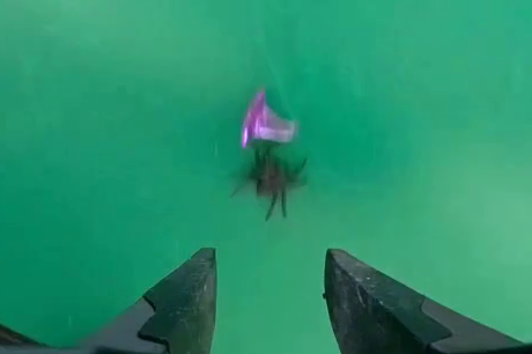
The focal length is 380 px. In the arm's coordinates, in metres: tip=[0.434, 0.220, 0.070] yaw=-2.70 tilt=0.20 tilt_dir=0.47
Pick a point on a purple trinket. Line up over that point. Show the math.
Purple trinket: pixel (264, 120)
Where the gripper would land: (297, 198)
Gap right in the image ≈ -0.015 m
Gap up in the image ≈ 0.034 m
Image right, in the arm's axes = (cos(yaw), sin(yaw)) = (cos(-2.70), sin(-2.70)) = (-0.904, -0.427)
Image up, in the arm's axes = (-sin(yaw), cos(yaw)) = (0.427, -0.904)
Move = gap right * image right + gap up * image up = -0.015 * (-0.904, -0.427) + 0.034 * (0.427, -0.904) = (0.028, -0.024) m
New position = tip + move = (0.434, 0.220) + (0.028, -0.024) = (0.462, 0.196) m
Distance to move = sqrt(0.028^2 + (-0.024)^2) = 0.037 m
Lined up to begin with (within 0.02 m)? 0.037 >= 0.02, so no
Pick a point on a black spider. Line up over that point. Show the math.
Black spider: pixel (273, 176)
Where the gripper would land: (297, 198)
Gap right in the image ≈ -0.011 m
Gap up in the image ≈ 0.011 m
Image right, in the arm's axes = (cos(yaw), sin(yaw)) = (cos(-2.70), sin(-2.70)) = (-0.904, -0.427)
Image up, in the arm's axes = (-sin(yaw), cos(yaw)) = (0.427, -0.904)
Move = gap right * image right + gap up * image up = -0.011 * (-0.904, -0.427) + 0.011 * (0.427, -0.904) = (0.015, -0.005) m
New position = tip + move = (0.434, 0.220) + (0.015, -0.005) = (0.449, 0.215) m
Distance to move = sqrt(0.015^2 + (-0.005)^2) = 0.016 m
Lined up to begin with (within 0.02 m)? 0.016 < 0.02, so yes
